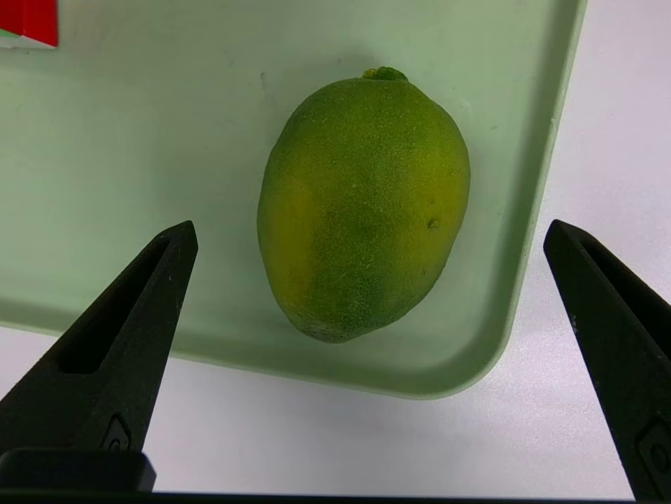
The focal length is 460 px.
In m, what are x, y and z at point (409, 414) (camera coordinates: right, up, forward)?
(0.032, -0.070, 0.194)

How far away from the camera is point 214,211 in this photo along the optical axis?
0.602ft

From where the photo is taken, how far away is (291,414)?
0.650ft

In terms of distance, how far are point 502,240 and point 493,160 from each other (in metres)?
0.031

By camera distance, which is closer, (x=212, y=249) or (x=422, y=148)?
(x=422, y=148)

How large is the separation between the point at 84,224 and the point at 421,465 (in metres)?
0.178

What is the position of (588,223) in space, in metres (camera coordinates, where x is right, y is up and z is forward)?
(0.098, 0.011, 0.175)

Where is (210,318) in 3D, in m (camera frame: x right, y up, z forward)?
(-0.053, -0.028, 0.192)

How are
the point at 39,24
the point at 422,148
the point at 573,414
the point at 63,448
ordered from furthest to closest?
the point at 573,414
the point at 39,24
the point at 422,148
the point at 63,448

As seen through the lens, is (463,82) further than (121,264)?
No

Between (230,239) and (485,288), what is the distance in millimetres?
104

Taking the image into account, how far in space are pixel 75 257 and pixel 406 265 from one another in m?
0.148

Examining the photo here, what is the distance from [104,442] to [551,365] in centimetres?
17.2

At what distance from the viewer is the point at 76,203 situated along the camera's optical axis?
0.615 feet

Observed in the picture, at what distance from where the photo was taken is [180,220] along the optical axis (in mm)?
185

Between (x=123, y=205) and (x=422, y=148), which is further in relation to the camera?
(x=123, y=205)

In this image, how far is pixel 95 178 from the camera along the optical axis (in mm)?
185

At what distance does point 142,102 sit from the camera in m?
0.178

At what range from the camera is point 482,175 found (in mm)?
173

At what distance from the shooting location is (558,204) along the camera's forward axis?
0.175 meters

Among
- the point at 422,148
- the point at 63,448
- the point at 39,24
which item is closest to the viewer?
the point at 63,448

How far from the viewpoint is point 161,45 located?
174mm

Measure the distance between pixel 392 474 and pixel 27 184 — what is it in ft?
0.657
